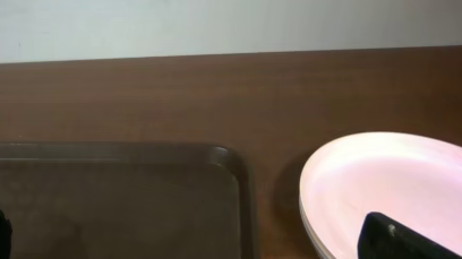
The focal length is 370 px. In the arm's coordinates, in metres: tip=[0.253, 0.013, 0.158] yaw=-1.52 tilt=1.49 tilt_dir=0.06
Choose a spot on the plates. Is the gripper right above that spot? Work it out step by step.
Plates: pixel (422, 198)
Spot straight below the gripper: below the picture
Gap right in the picture: about 0.187 m
Gap up in the picture: about 0.161 m
Picture right, in the arm's axes = (cos(yaw), sin(yaw)) = (cos(-1.52), sin(-1.52)) = (0.051, -0.999)
Picture up, in the arm's axes = (-sin(yaw), cos(yaw)) = (0.999, 0.051)
Move = gap right * picture right + gap up * picture up = 0.187 * (0.051, -0.999) + 0.161 * (0.999, 0.051) = (0.170, -0.179) m
Target = tip + move = (0.253, 0.013) + (0.170, -0.179) = (0.423, -0.166) m
Length of the move = sqrt(0.170^2 + (-0.179)^2) = 0.247 m
Lined up (within 0.02 m)? 0.247 >= 0.02, so no
